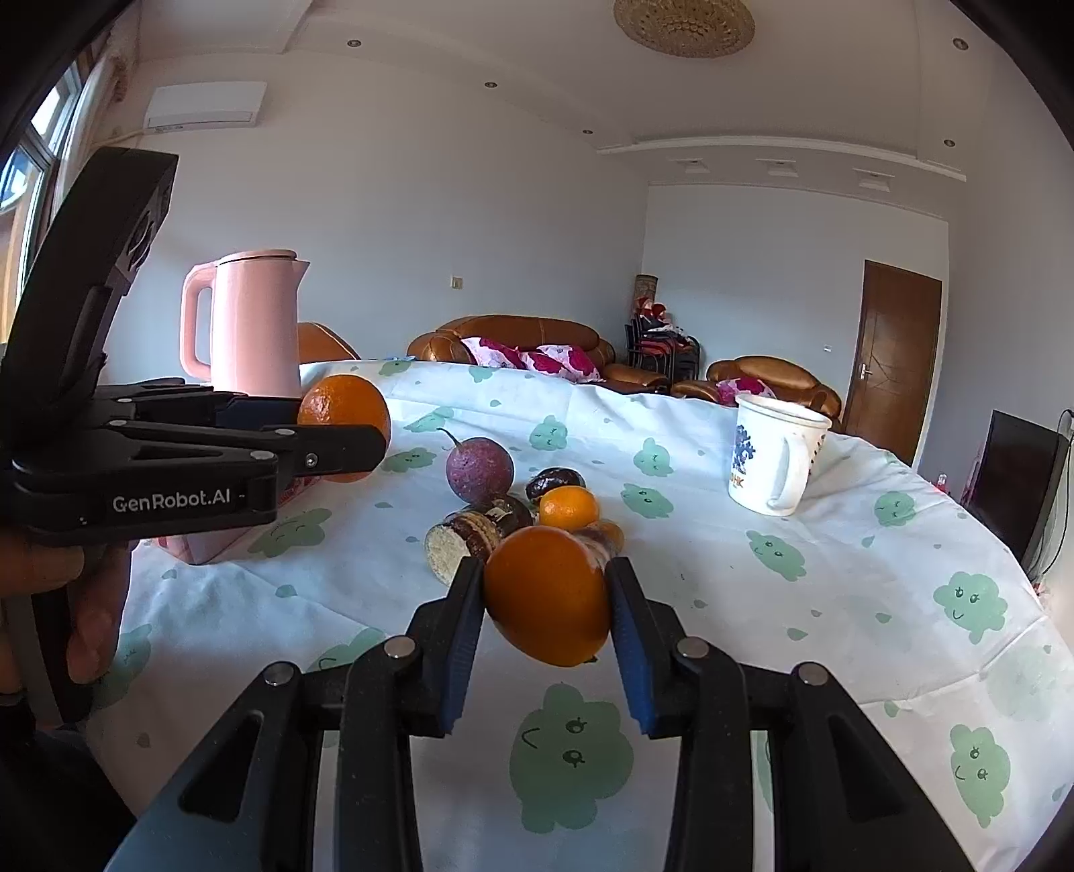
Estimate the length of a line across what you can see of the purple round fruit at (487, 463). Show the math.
True size: about 4.8 cm
Endpoints: (446, 467), (512, 462)
Size in pixels = sqrt((512 - 446)^2 + (467 - 462)^2) = 66 px
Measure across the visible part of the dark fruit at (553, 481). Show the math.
True size: about 4.1 cm
Endpoints: (526, 490), (579, 473)
Size in pixels = sqrt((579 - 526)^2 + (490 - 473)^2) = 56 px
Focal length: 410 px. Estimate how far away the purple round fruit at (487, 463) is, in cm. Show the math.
Depth = focal length * true size / size in pixels = 410 * 4.8 / 66 = 29.8 cm
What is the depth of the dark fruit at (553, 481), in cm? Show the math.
Depth = focal length * true size / size in pixels = 410 * 4.1 / 56 = 30.0 cm
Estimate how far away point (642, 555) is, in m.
0.259
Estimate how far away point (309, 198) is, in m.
1.906
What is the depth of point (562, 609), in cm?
9.8
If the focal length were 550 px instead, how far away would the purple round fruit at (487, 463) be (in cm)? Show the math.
Depth = focal length * true size / size in pixels = 550 * 4.8 / 66 = 40.0 cm
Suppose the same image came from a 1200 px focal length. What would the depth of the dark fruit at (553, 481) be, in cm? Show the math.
Depth = focal length * true size / size in pixels = 1200 * 4.1 / 56 = 87.9 cm
